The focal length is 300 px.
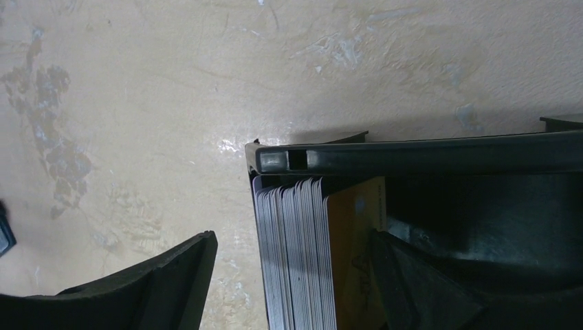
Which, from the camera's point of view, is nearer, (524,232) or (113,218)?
(524,232)

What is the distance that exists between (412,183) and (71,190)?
13.40 inches

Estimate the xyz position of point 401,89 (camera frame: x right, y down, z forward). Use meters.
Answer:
(0.054, -0.041, 0.155)

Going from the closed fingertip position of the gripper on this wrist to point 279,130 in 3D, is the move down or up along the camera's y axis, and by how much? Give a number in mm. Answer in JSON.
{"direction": "up", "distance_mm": 51}

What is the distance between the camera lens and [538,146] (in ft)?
0.245

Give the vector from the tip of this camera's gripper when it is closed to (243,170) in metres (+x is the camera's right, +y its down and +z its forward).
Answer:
(-0.036, -0.025, 0.061)

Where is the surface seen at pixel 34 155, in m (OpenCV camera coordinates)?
(-0.299, -0.016, 0.335)

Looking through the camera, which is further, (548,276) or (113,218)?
(113,218)

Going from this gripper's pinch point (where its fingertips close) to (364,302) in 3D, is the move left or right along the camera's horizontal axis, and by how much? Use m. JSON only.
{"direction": "right", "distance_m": 0.032}

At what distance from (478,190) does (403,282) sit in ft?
0.233

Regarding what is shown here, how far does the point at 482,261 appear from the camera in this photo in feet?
0.487

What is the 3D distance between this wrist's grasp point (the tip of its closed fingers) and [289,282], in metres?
0.032

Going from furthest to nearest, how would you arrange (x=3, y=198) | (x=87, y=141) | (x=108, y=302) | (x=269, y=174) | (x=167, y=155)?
1. (x=3, y=198)
2. (x=87, y=141)
3. (x=167, y=155)
4. (x=269, y=174)
5. (x=108, y=302)

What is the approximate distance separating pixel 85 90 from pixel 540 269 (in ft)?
1.172

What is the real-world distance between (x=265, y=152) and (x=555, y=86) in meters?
0.129

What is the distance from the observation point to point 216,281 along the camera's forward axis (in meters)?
0.242

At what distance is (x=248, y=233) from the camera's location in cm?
21.8

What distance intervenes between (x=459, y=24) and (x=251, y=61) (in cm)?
11.7

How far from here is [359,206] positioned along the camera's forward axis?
128 mm

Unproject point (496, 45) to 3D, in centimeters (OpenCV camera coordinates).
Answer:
(9.0, -5.6, 13.4)

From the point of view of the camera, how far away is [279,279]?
127mm

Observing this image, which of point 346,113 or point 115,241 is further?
point 115,241

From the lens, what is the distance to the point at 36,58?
297 mm

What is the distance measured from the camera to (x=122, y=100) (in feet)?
0.826

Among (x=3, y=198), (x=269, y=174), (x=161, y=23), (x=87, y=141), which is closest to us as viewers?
(x=269, y=174)

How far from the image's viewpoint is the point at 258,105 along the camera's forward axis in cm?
19.5

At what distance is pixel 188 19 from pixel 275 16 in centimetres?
7.0
